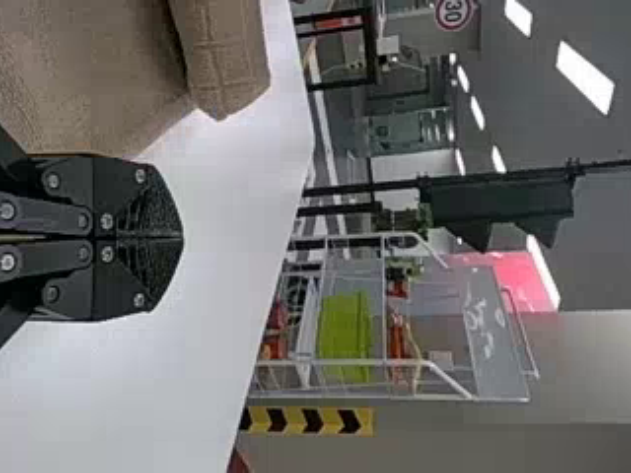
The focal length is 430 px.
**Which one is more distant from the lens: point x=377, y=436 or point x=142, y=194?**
Point x=377, y=436.

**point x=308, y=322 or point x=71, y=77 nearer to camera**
Point x=71, y=77.

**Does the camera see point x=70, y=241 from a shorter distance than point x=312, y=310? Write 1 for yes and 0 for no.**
1

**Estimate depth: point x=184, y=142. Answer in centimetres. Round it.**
43 cm.

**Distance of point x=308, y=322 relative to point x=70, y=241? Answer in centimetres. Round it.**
215 cm.

